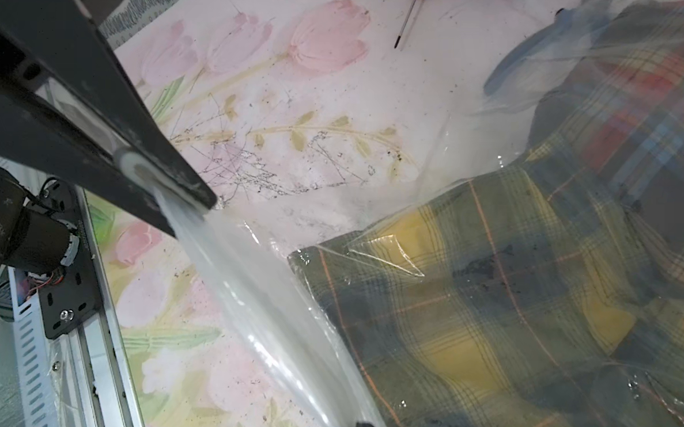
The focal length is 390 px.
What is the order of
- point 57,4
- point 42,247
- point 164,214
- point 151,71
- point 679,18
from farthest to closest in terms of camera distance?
point 151,71
point 42,247
point 679,18
point 164,214
point 57,4

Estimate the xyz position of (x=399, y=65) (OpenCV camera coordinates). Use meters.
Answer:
(0.064, -0.154, 0.442)

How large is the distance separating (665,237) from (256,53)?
0.47 m

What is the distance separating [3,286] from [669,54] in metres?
0.73

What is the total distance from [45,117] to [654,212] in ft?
1.12

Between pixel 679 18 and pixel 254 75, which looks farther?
pixel 254 75

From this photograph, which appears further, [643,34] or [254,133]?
[254,133]

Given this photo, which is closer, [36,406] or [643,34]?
[643,34]

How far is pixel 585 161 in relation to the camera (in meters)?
0.30

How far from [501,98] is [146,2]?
55.8 cm

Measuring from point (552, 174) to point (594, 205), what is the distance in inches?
1.45

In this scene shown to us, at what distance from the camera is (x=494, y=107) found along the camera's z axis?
388mm

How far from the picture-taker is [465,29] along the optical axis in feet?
1.42

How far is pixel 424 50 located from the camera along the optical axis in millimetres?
439

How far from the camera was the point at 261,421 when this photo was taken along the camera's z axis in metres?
0.34

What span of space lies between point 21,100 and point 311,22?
45.5 cm

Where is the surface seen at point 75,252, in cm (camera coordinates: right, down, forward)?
(-31.8, 4.5, 46.3)

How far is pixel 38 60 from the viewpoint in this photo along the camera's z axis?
98 millimetres

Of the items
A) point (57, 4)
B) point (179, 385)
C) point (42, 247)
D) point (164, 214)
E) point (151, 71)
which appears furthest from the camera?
point (151, 71)

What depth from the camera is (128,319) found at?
42.2 cm

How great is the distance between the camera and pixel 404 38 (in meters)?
0.45

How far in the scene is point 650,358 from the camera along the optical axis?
25.5 cm

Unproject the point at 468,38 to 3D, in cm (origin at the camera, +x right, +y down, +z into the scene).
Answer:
(13.8, -17.6, 42.8)
